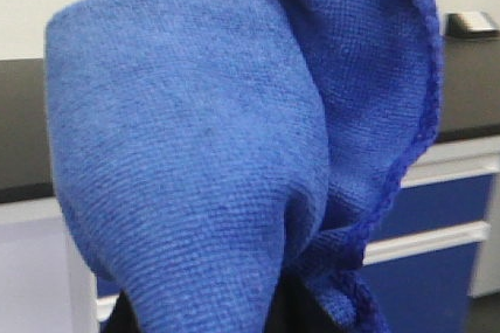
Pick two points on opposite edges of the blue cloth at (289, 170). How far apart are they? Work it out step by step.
Physical size ≈ 7.9 cm
Edges: (86, 261), (438, 104)
Size in pixels = √((438 - 86)² + (261 - 104)²) = 385 px
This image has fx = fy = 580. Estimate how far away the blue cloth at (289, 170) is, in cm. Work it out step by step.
Depth = focal length × physical size / size in pixels = 580 × 7.9 / 385 = 11.9 cm
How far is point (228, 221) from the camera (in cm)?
9.4
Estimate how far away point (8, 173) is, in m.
0.796
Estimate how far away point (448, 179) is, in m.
1.088
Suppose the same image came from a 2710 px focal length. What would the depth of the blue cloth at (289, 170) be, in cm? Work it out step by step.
Depth = focal length × physical size / size in pixels = 2710 × 7.9 / 385 = 55.6 cm
